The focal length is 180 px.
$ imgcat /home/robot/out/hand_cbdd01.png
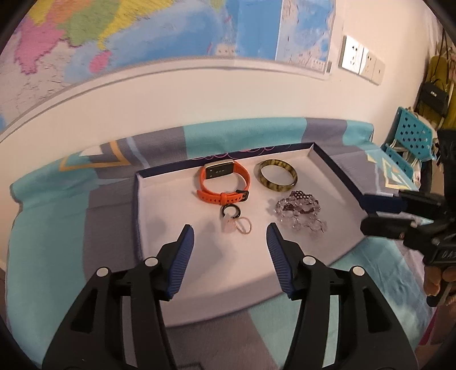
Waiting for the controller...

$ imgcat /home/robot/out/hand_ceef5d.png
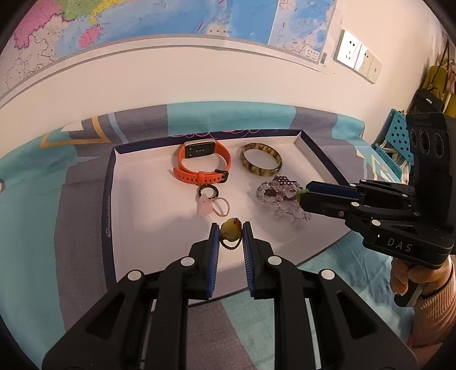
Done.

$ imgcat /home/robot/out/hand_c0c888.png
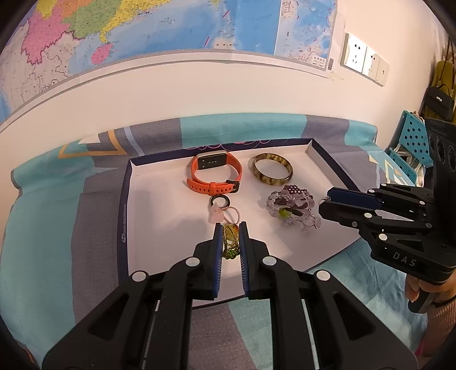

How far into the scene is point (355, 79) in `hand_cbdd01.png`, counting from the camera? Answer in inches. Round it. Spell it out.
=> twelve inches
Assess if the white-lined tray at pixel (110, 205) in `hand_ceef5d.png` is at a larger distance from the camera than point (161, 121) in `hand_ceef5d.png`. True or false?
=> false
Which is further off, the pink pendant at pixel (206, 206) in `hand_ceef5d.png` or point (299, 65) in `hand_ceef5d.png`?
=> point (299, 65) in `hand_ceef5d.png`
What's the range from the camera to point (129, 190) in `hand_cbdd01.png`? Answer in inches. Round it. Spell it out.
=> nine inches
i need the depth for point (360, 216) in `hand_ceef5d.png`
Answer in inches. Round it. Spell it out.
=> four inches
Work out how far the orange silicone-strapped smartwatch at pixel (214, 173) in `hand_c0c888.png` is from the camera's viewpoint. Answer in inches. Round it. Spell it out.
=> nine inches
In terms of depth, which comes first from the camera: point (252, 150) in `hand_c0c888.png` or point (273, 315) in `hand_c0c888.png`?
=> point (273, 315) in `hand_c0c888.png`
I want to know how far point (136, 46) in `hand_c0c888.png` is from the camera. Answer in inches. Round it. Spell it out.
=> six inches
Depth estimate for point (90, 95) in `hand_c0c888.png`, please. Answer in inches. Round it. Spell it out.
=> seven inches
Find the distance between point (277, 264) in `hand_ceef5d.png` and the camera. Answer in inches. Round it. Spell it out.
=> three inches
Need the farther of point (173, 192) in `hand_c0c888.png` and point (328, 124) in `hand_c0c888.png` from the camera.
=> point (328, 124) in `hand_c0c888.png`
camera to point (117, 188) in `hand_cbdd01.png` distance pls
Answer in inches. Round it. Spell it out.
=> nine inches
